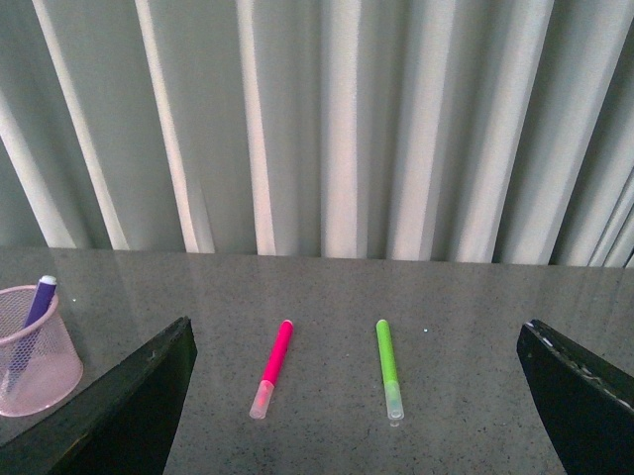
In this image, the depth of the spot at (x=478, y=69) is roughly 53 cm.
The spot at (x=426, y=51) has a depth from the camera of 49 cm.
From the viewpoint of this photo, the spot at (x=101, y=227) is 70 cm away.
